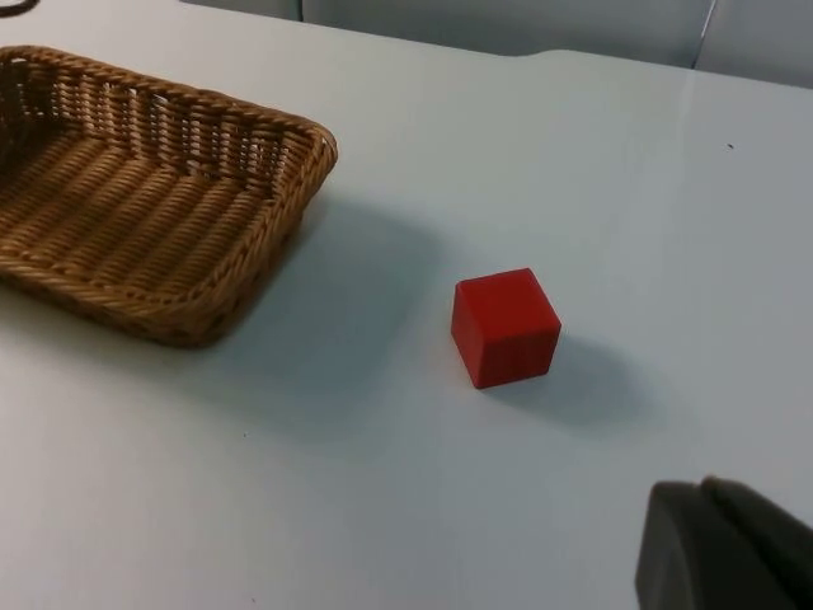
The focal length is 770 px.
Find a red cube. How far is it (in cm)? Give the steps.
Pixel: (506, 324)
Opposite edges: (493, 274), (518, 379)
Apparent size = √((518 − 493)² + (379 − 274)²) = 108 px
True size ≈ 6.8 cm
Distance from the camera = focal length × true size ÷ apparent size = 770 × 6.8 ÷ 108 = 48.5 cm
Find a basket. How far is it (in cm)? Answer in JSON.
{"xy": [156, 196], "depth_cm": 57.8}
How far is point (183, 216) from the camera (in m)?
0.56
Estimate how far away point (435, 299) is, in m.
0.53
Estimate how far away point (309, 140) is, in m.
0.55
